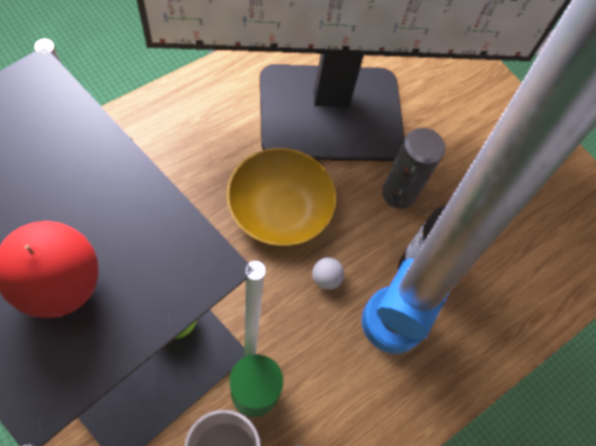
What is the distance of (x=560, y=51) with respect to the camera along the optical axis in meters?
0.297

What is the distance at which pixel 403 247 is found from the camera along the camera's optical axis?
2.641ft

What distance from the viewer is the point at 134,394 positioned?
677 mm

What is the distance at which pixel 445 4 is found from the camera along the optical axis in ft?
2.301

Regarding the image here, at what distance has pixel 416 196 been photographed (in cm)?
80.1

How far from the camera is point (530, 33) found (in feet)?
2.461

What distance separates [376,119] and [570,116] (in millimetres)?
577

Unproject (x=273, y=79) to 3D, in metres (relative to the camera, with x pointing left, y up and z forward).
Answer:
(0.038, 0.221, 0.898)

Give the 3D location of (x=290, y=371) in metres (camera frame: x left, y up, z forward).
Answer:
(0.010, -0.192, 0.712)

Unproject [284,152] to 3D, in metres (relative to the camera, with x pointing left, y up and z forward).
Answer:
(0.019, 0.099, 0.818)

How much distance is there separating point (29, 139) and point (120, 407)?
352 millimetres

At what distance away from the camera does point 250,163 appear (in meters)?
0.809

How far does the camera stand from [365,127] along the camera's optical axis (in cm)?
87.6

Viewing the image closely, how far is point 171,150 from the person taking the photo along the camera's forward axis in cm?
83.7

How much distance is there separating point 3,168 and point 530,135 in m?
0.393
